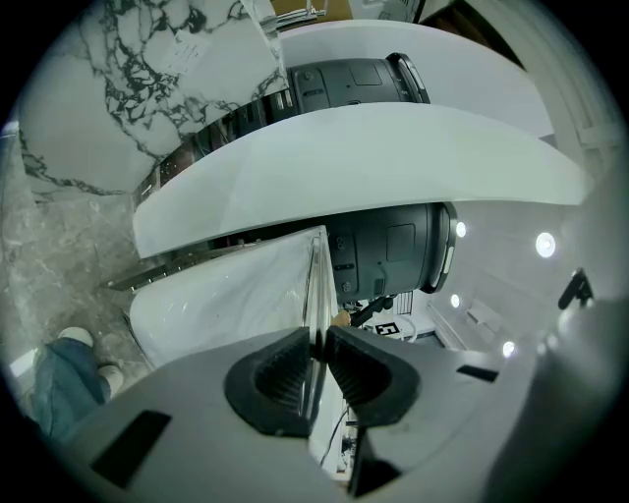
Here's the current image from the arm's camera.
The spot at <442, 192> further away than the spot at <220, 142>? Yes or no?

No

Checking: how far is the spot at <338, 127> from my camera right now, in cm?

It's roughly 23.4 cm from the lens.

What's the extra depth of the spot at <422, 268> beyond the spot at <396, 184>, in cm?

The gap is 35.7 cm.

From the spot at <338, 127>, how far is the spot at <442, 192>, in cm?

My estimate is 24.0 cm.

